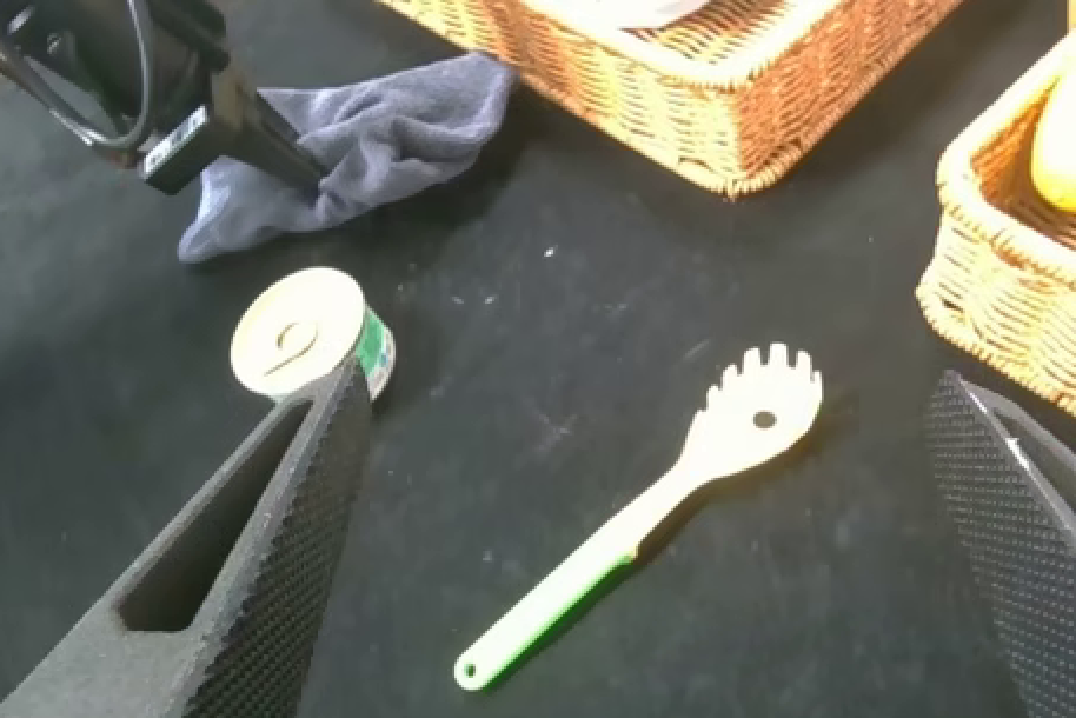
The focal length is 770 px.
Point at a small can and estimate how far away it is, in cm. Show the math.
Position in the image: (309, 328)
Edges: (234, 334), (392, 334)
Size in the image = 392 - 234 = 158 px
True size ≈ 7.2 cm
Depth = focal length * true size / size in the image = 770 * 7.2 / 158 = 35.1 cm
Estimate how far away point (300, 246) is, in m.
0.416
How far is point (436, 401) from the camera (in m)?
0.345
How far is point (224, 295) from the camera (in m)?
0.412
